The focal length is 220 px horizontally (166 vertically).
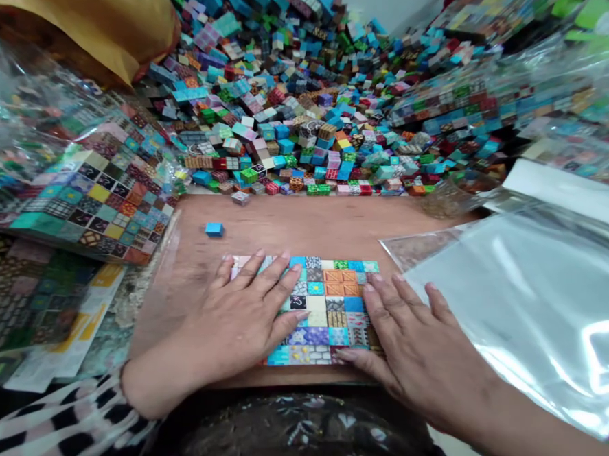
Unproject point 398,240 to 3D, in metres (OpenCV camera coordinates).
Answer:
(0.147, 0.026, 0.357)

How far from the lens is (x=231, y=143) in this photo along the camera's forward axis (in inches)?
12.80

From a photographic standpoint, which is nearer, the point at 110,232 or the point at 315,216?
the point at 110,232

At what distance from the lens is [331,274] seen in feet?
0.881

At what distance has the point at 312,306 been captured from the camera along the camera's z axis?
243 mm

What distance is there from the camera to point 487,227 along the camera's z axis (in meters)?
0.364

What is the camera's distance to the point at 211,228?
306 mm

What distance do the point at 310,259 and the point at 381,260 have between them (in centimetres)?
12.1

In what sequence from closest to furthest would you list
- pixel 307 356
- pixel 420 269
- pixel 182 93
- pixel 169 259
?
pixel 307 356 → pixel 169 259 → pixel 420 269 → pixel 182 93

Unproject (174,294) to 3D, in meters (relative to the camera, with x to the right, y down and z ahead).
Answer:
(-0.163, 0.111, 0.262)

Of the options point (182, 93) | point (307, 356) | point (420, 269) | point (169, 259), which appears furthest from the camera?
point (182, 93)

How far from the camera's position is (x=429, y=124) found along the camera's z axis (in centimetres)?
44.1

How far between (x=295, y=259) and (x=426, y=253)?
8.17 inches

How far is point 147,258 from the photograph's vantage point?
287 millimetres

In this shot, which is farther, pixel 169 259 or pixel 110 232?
pixel 169 259

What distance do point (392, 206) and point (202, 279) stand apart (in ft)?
1.127

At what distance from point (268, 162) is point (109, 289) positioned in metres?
0.326

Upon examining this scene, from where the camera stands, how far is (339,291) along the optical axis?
0.257 meters

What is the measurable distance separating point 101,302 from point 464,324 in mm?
448

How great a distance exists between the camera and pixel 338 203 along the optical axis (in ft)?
1.283

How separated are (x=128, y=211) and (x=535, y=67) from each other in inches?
24.12

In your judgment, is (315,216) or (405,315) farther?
(315,216)

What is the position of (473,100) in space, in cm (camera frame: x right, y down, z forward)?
(27.9, -28.1, 38.3)
